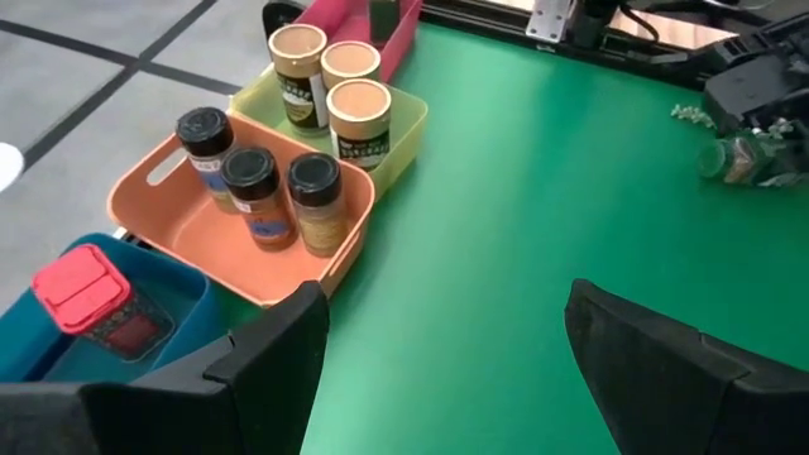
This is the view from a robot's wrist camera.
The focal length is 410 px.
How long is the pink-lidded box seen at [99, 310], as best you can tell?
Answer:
100 mm.
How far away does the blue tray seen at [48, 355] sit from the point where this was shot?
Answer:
334 mm.
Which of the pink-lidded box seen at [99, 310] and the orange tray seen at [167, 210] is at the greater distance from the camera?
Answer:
The orange tray.
